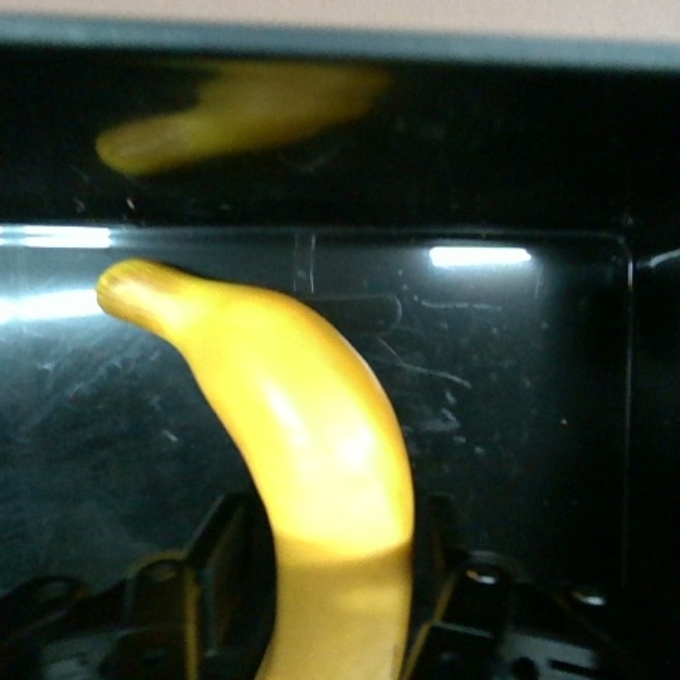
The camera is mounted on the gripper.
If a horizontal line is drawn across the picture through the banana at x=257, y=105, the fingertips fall below it.
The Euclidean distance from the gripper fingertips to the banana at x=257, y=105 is 5 in.
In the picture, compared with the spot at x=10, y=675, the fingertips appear higher.
